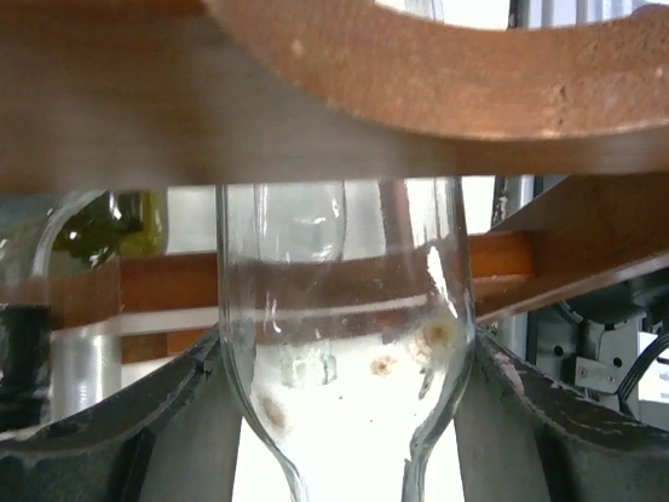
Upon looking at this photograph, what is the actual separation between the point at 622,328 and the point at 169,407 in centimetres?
30.7

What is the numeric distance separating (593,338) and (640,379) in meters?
0.035

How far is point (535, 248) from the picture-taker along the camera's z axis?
0.490 feet

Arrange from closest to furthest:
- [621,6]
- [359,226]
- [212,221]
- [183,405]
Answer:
1. [183,405]
2. [359,226]
3. [212,221]
4. [621,6]

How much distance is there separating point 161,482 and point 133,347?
0.600ft

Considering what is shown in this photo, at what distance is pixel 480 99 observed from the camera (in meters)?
0.060

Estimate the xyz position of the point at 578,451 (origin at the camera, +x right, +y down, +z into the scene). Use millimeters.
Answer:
(27, 22, 57)

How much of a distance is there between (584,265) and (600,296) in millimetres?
177

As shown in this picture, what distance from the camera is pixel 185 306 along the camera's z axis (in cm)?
13.9

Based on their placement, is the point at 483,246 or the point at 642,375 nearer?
the point at 483,246

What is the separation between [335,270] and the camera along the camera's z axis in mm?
103

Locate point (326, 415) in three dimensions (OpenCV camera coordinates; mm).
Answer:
(-2, 32, 103)

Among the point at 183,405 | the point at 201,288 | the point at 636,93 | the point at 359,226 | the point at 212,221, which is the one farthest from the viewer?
the point at 212,221

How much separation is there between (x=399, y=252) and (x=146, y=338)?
6.83 inches

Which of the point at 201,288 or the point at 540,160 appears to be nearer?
the point at 540,160

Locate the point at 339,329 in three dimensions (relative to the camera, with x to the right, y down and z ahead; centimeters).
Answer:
(0.1, 1.5, 10.2)

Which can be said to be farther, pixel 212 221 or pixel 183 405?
pixel 212 221

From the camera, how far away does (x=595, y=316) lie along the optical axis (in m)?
0.302

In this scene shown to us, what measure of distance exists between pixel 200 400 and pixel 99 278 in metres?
0.065

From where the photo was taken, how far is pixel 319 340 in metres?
0.102

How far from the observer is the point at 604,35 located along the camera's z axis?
0.203 ft

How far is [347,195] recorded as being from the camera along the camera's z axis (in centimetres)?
10.5

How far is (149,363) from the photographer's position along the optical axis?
26.7 cm
